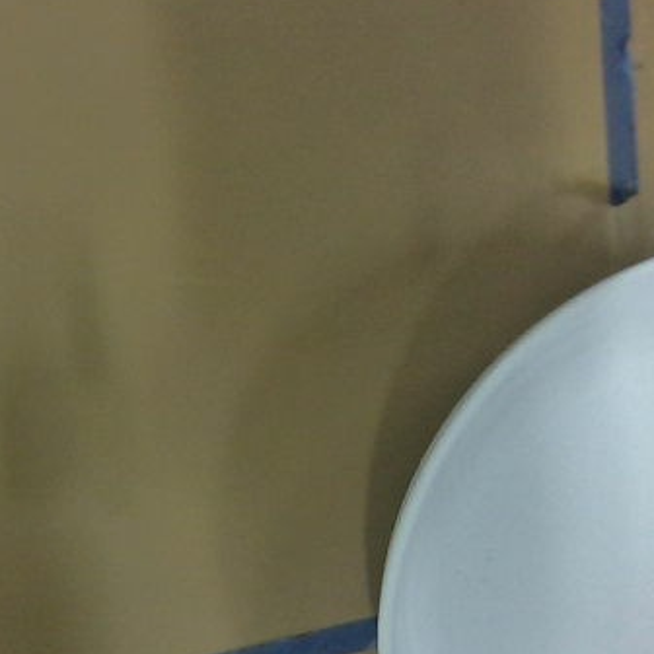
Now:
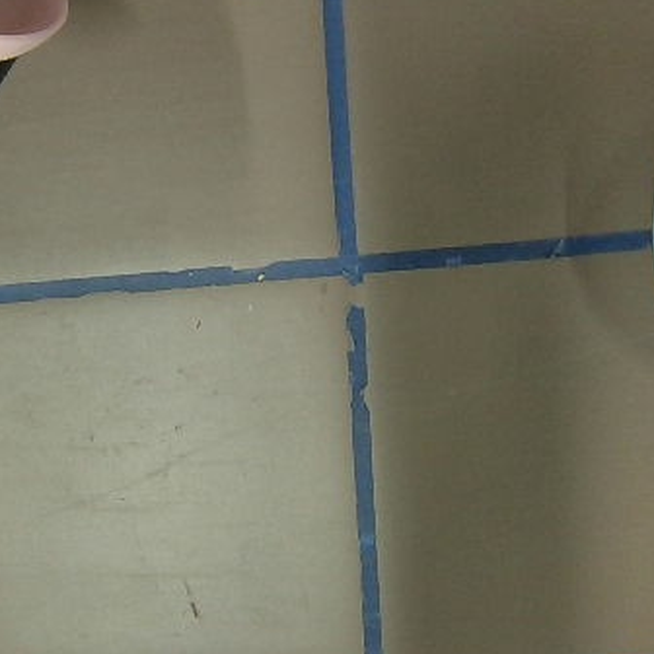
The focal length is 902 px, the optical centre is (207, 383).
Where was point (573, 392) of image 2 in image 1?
out of view
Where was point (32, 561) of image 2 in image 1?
out of view
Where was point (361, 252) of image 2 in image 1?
out of view
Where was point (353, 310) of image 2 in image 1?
out of view
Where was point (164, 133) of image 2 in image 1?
out of view
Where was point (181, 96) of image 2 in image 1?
out of view
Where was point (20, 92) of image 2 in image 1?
out of view
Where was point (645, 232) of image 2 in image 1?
[362, 626]
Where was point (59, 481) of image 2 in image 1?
out of view
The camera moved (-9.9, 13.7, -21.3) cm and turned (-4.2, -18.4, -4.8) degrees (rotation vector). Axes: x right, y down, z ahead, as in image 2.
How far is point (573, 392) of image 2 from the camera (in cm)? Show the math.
In image 1: out of view, so can't triangulate
Depth ≈ 48.0 cm
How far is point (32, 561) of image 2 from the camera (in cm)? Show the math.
In image 1: out of view, so can't triangulate
Depth ≈ 53.5 cm
